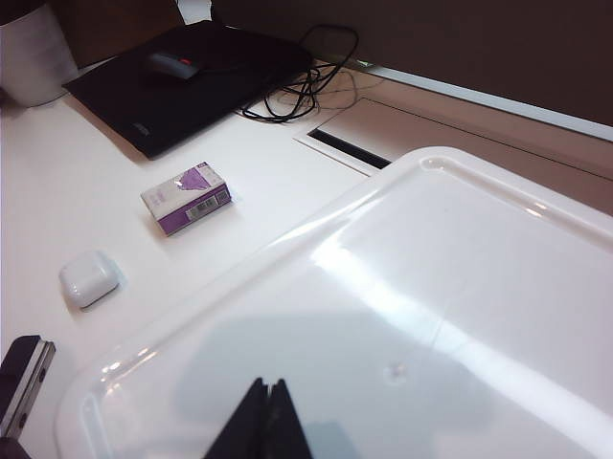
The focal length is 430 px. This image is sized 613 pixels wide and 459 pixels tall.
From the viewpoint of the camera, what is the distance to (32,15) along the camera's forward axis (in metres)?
0.674

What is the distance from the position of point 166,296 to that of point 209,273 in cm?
4.0

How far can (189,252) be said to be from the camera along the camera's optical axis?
400 mm

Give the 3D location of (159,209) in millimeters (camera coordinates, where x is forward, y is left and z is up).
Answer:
(411, 144, 17)

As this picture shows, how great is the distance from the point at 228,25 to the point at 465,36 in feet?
1.521

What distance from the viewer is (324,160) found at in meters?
0.458

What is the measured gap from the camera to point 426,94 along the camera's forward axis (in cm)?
50.9

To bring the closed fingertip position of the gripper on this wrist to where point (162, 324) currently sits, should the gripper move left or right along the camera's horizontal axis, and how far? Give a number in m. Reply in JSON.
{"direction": "left", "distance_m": 0.102}

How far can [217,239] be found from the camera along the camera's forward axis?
1.327 ft

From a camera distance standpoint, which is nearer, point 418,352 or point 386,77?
point 418,352

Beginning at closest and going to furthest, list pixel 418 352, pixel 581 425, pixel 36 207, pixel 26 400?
pixel 581 425, pixel 418 352, pixel 26 400, pixel 36 207

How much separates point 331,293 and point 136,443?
0.503 feet

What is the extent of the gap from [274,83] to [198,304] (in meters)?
0.362

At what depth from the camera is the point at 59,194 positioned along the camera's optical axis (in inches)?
20.52

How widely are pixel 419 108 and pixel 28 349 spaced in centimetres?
43.9

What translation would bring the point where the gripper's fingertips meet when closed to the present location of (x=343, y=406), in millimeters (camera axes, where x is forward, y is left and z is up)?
(159, -27, -67)

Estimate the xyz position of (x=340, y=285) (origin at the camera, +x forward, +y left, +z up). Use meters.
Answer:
(0.318, -0.021, -0.042)

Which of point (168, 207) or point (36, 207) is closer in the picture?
point (168, 207)

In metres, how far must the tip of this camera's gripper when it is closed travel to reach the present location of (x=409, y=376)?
0.187

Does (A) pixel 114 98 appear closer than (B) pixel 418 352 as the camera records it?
No

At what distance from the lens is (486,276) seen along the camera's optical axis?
0.307 meters

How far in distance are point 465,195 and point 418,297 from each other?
0.115 meters

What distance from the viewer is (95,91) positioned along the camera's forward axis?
664mm

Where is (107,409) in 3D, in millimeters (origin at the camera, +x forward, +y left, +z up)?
(281, 131, -117)

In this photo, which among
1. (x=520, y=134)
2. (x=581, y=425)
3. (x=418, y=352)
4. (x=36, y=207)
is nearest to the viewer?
(x=581, y=425)

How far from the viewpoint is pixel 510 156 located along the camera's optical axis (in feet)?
1.331

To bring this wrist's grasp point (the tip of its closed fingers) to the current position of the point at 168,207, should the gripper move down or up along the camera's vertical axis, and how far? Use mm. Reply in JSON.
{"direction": "up", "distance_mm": 57}
